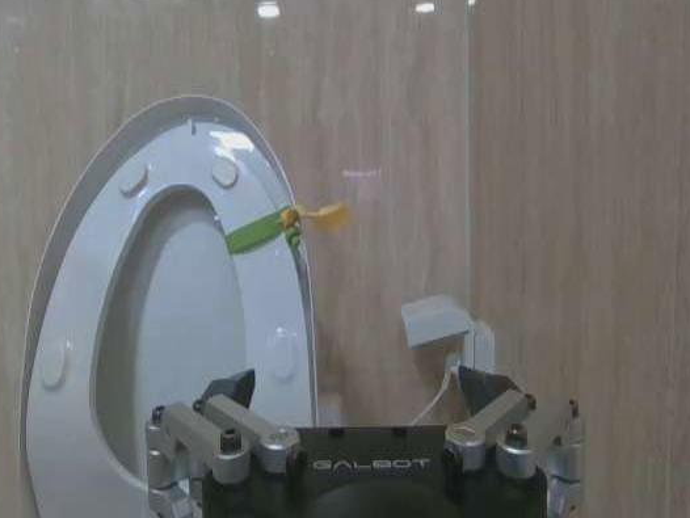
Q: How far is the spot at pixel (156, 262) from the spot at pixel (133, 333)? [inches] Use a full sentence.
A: A straight line from the spot at pixel (156, 262) to the spot at pixel (133, 333) would be 3 in long.
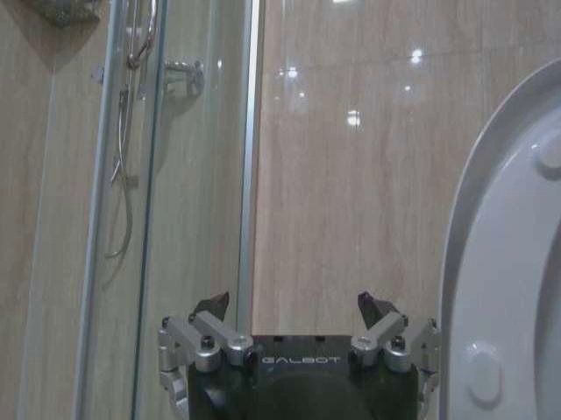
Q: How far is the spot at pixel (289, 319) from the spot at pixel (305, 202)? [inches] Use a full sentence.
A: A straight line from the spot at pixel (289, 319) to the spot at pixel (305, 202) would be 10 in long.
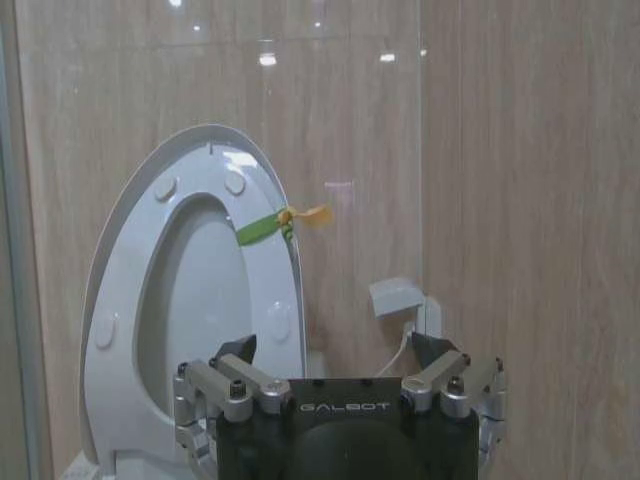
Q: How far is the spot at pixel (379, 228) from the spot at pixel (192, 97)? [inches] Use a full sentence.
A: A straight line from the spot at pixel (379, 228) to the spot at pixel (192, 97) would be 22 in long.
